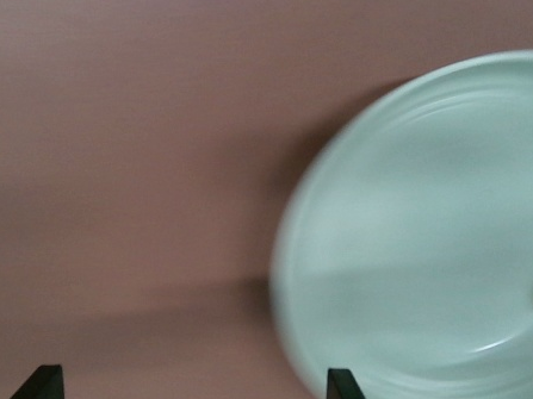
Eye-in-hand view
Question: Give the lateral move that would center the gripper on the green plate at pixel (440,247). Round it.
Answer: Right 12 cm.

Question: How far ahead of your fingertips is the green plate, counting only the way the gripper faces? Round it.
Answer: 7 cm.

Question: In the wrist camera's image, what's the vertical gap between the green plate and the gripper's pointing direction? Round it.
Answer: Up 3 cm.

